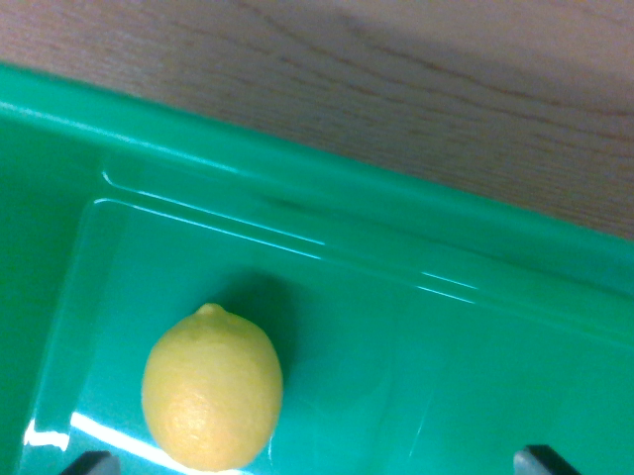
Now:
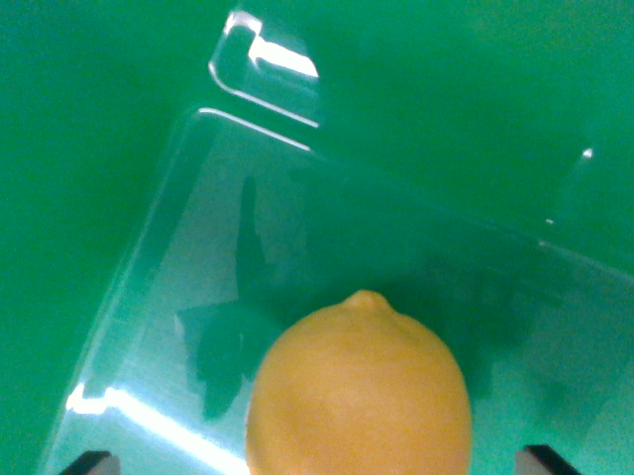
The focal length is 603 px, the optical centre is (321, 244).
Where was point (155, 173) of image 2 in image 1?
[74, 244]
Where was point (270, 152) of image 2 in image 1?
[149, 221]
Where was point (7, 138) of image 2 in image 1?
out of view
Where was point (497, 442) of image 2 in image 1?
[318, 388]
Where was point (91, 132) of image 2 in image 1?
[27, 228]
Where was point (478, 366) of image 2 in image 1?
[300, 341]
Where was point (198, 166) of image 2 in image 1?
[103, 235]
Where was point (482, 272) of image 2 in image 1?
[294, 281]
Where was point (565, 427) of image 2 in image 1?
[358, 372]
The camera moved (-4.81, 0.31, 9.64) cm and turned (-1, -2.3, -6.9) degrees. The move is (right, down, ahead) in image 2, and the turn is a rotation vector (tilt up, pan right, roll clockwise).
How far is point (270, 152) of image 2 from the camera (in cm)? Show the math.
Same point in image 1: (149, 221)
Lens distortion: small
Corrected for the turn = (149, 221) rotated by (1, 2.3, 6.9) degrees = (179, 192)
Disparity in x = 179 - 270 = -91 px
Pixels from centre = 179 - 321 = -142 px
Depth = (focal length · move right - pixels from centre · move ahead) / disparity = (603 · (-4.81) - (-142) · 9.64) / (-91) = (-2900.43 - (-1368.88)) / (-91) = -1531.55 / (-91) = 16.8 cm
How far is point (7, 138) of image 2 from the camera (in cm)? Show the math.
Same point in image 1: out of view, so can't triangulate
Estimated depth ≈ 11.6 cm
